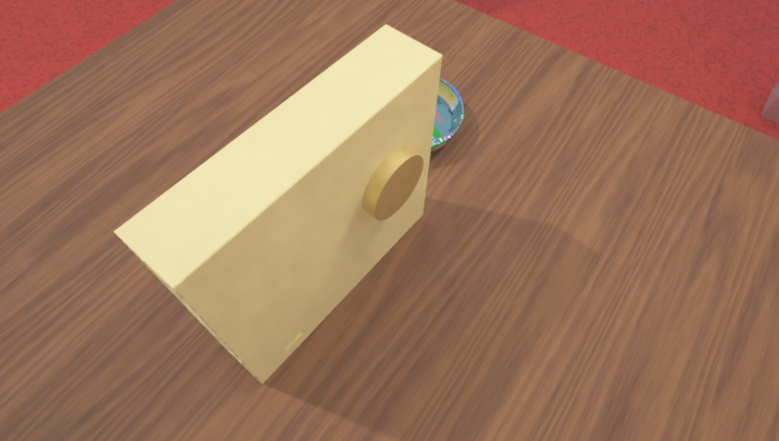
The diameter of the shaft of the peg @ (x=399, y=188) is 1.8 in.
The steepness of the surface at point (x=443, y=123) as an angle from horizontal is 0 deg.
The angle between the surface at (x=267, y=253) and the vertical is 0 deg.
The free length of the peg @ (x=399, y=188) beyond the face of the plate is 0.4 in.
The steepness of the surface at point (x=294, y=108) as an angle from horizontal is 0 deg.
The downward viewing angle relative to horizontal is 59 deg.
